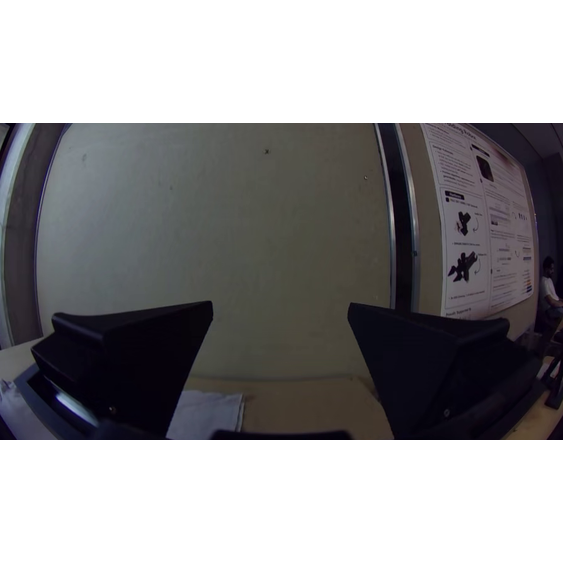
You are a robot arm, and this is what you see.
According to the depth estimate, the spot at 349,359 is 59.4 cm from the camera.
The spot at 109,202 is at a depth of 52.9 cm.
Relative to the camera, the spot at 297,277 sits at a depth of 57.5 cm.
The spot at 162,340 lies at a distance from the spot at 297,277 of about 51.7 cm.
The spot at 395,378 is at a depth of 6.9 cm.
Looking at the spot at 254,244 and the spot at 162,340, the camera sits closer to the spot at 162,340.
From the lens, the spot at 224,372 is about 57.3 cm away.
